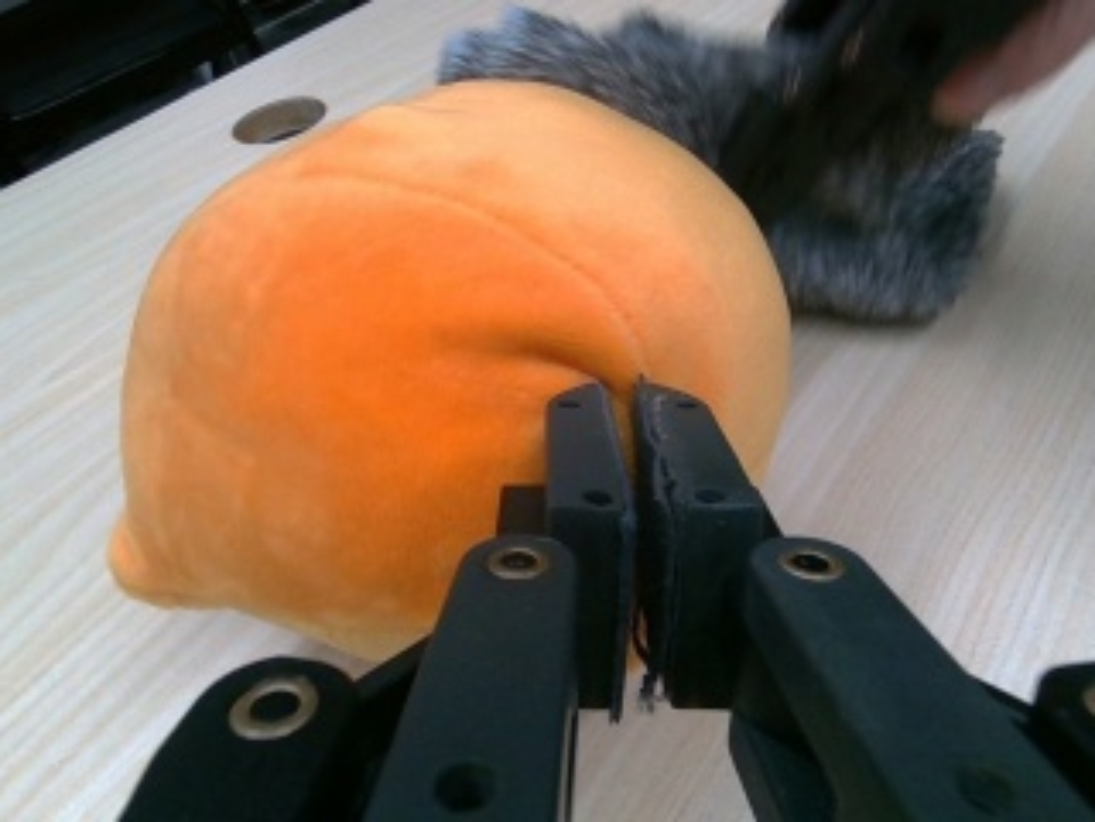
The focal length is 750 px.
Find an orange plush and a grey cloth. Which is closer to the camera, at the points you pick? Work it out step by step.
Orange plush: at (484, 251), depth ≈ 11.0 cm
Grey cloth: at (874, 238), depth ≈ 21.1 cm
Comparison: 11.0 < 21.1
Closer: orange plush
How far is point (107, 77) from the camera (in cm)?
109.5
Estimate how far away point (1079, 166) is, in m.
0.273
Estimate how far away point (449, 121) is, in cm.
13.2
